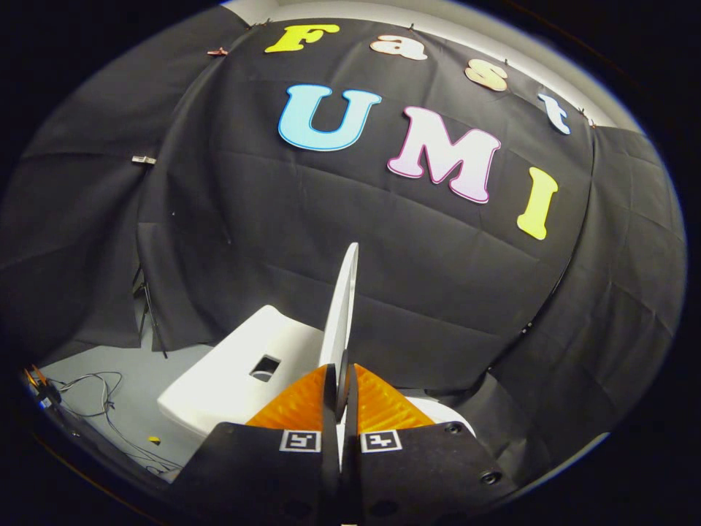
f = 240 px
**Say the depth of pixel x=342, y=106.**
The depth is 63.5 cm.

**I'd like the distance from the camera to pixel x=198, y=134.**
The depth is 65.5 cm.

**How far off is pixel x=406, y=231 from whoever took this picture?**
Estimated at 71.5 cm.

**How far back from the lens is pixel x=299, y=240?**
73.5 cm from the camera.

